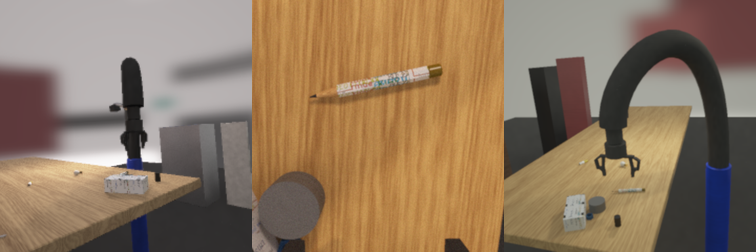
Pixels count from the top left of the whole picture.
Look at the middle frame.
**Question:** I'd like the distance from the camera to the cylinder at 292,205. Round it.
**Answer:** 9 inches

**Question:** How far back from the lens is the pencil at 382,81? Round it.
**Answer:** 9 inches

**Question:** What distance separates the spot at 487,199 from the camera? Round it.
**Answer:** 10 inches

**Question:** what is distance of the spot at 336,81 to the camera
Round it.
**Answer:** 10 inches

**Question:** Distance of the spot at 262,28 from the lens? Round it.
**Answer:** 9 inches

